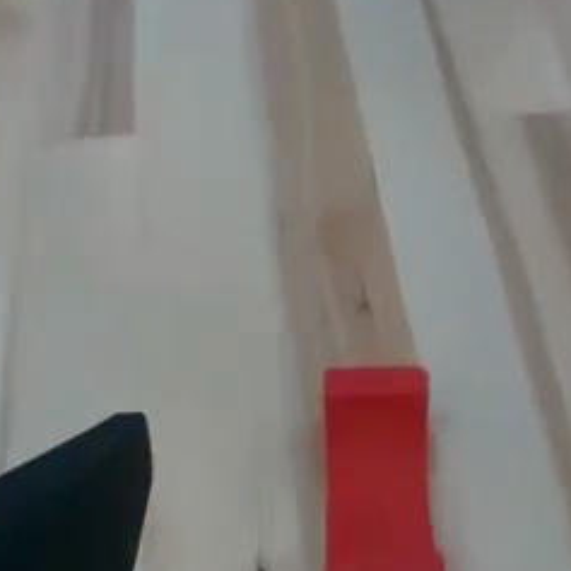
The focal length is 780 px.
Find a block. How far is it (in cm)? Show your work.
Position in the image: (384, 483)
Edges: (326, 490), (429, 488)
Span in pixels = sqrt((429 - 326)**2 + (490 - 488)**2) = 103 px
Physical span ~ 2.9 cm
Distance = focal length * physical span / span in pixels = 780 * 2.9 / 103 = 22.0 cm
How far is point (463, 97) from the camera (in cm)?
31.5
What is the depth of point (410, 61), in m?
0.327
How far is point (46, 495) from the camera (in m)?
0.079
